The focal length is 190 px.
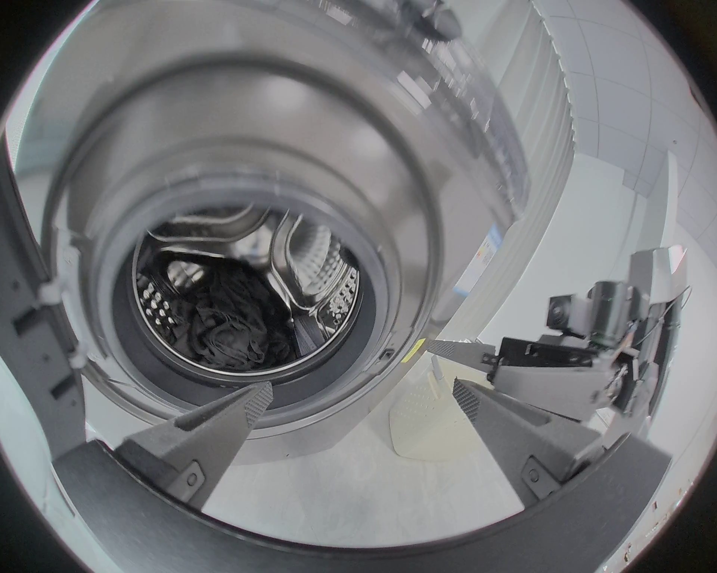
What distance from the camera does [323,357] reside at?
1.036 feet

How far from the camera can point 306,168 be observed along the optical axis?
11.7cm

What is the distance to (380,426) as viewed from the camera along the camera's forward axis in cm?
65.7

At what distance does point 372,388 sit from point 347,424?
159 millimetres

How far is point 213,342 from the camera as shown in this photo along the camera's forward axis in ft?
0.889

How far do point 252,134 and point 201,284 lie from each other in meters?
0.413

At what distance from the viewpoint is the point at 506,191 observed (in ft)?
0.624

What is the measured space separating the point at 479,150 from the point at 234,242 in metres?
0.435

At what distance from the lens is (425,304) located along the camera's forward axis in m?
0.255

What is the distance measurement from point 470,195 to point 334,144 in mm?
151

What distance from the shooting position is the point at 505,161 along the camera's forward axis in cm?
16.4

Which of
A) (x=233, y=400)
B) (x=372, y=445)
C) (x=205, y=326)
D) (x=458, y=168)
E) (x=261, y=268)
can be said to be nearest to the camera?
(x=233, y=400)

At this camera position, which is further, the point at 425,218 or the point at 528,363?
the point at 425,218

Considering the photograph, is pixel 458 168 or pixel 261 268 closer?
pixel 458 168

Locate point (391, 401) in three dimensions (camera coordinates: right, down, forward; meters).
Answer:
(0.151, 0.530, 0.800)

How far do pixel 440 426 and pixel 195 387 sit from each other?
2.018 feet

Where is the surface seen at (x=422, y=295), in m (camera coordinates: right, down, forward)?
(0.083, 0.012, 0.242)

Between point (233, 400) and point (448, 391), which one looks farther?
point (448, 391)

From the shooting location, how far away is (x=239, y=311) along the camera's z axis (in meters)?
0.351

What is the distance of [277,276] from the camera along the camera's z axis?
1.473 feet

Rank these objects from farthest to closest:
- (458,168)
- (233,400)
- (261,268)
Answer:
(261,268), (458,168), (233,400)

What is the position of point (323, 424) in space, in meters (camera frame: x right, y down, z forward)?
(-0.070, 0.278, 0.335)

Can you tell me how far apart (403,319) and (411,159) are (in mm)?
192
